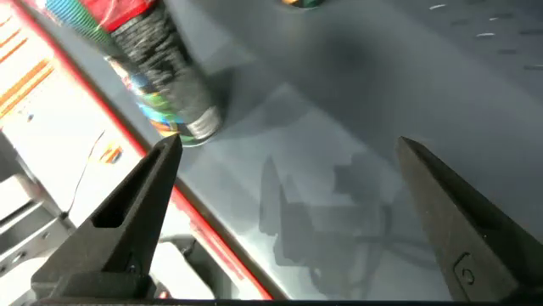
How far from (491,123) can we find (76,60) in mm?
436

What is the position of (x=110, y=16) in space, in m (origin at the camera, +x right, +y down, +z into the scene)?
(-0.078, -0.066, 0.134)

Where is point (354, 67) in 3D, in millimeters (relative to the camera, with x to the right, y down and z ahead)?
(89, -90, 294)

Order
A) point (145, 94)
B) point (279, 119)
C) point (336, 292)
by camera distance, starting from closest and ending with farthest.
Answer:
1. point (145, 94)
2. point (336, 292)
3. point (279, 119)

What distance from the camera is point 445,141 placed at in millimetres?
263

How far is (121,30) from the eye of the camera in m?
0.140

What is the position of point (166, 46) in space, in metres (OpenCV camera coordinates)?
(-0.061, -0.063, 0.163)

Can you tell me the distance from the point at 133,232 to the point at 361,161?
0.221 metres

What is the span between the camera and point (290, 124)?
27.6 cm

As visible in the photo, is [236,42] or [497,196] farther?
[236,42]

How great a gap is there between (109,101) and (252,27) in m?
0.176

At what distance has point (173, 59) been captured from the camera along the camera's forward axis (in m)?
0.172

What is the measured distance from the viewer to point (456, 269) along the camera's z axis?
81 millimetres

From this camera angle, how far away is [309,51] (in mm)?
303

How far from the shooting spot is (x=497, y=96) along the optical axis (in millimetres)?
272

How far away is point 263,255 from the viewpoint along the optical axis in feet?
0.776

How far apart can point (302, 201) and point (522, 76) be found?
25.3 centimetres

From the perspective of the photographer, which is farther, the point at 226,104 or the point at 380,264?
the point at 226,104

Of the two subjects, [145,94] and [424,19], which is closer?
[145,94]

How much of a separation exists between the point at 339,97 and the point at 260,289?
0.641 feet

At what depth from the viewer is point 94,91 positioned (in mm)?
292

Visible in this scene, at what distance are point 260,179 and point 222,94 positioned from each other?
10.0 cm

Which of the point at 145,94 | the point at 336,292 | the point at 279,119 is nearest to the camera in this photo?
the point at 145,94
